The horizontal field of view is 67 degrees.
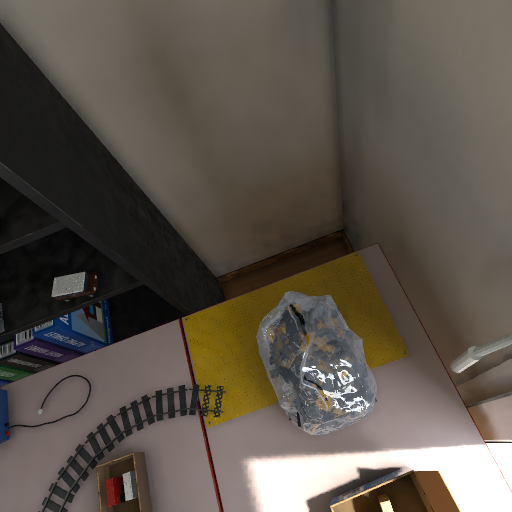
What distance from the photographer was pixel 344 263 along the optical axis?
90.1 centimetres

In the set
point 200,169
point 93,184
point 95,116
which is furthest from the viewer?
point 200,169

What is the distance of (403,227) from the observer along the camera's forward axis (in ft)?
3.006

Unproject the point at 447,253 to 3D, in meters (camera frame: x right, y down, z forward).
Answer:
(0.361, -0.005, 0.728)

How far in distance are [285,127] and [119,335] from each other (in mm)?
842

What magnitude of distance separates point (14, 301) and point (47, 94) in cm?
51.8

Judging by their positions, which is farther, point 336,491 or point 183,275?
point 183,275

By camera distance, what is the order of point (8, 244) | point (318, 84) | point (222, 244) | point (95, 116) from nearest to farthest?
point (8, 244) < point (95, 116) < point (318, 84) < point (222, 244)

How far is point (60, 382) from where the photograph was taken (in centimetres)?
93.7

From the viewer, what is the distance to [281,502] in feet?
2.393

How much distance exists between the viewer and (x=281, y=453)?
0.765 meters

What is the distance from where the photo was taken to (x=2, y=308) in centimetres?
96.0

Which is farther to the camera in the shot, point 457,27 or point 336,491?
point 336,491

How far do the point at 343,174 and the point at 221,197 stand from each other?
0.421 metres

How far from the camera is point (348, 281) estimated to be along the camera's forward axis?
879mm

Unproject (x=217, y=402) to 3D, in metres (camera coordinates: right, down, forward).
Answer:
(-0.083, 0.315, 0.831)

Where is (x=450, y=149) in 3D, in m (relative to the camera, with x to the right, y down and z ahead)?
(0.291, -0.159, 0.578)

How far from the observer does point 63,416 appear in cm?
90.0

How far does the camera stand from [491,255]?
0.578 metres

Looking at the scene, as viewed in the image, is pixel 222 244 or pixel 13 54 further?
pixel 222 244

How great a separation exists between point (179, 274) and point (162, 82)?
53.4 cm

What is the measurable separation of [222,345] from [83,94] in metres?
0.630

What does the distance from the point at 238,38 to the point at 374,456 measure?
0.891 meters
